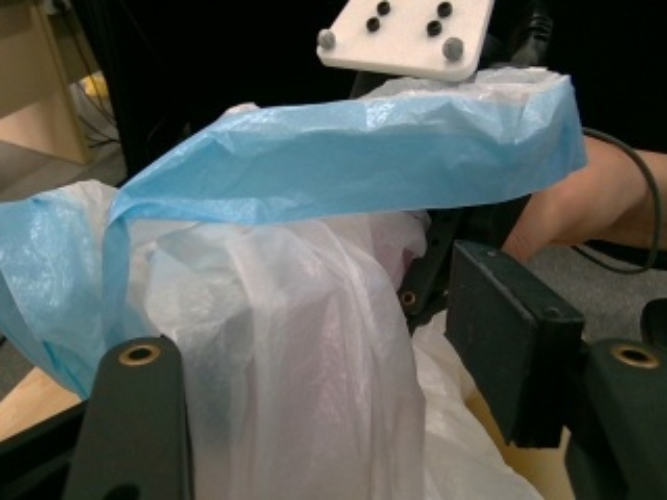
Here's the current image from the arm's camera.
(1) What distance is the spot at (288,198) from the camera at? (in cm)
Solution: Its depth is about 9.6 centimetres.
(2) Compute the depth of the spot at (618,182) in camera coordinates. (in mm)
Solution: Maybe 204 millimetres.
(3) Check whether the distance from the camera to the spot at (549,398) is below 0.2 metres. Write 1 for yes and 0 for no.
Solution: 1
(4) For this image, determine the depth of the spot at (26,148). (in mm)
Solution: It's about 1968 millimetres away.
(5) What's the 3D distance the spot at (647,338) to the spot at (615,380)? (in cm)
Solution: Close to 49.8 centimetres.
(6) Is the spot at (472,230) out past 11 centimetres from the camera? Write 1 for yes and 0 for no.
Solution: 1
